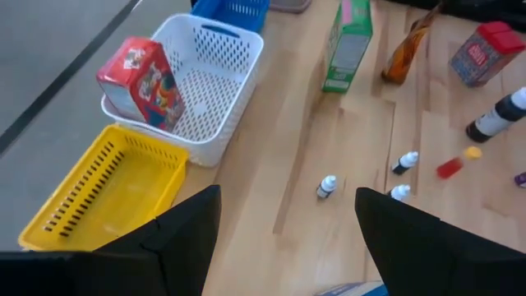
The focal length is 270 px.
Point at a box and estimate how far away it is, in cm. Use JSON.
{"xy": [136, 79], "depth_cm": 27.4}
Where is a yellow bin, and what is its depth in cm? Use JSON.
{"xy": [117, 189], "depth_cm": 34.4}
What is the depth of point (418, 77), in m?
0.468
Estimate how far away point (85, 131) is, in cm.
134.5
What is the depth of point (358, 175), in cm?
37.3
